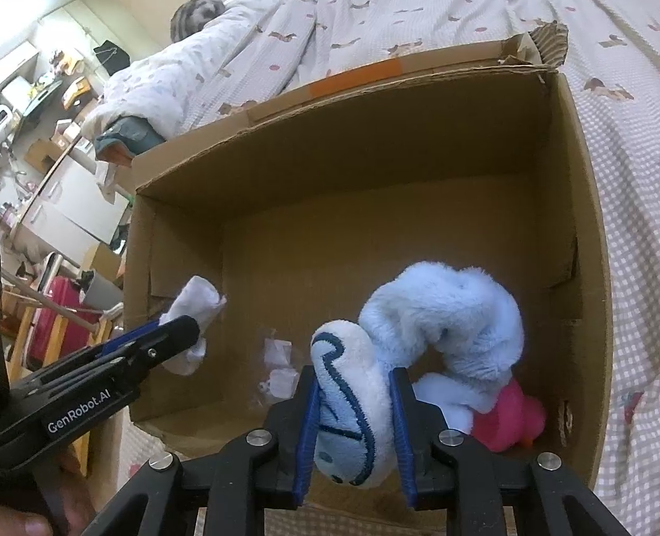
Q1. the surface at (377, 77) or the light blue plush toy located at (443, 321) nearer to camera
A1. light blue plush toy located at (443, 321)

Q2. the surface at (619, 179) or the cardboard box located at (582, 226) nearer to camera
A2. cardboard box located at (582, 226)

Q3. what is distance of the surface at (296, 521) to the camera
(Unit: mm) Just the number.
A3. 177

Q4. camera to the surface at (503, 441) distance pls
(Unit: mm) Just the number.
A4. 134

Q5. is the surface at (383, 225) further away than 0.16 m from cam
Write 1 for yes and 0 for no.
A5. 1

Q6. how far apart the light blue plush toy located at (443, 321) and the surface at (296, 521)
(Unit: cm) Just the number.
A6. 18.6

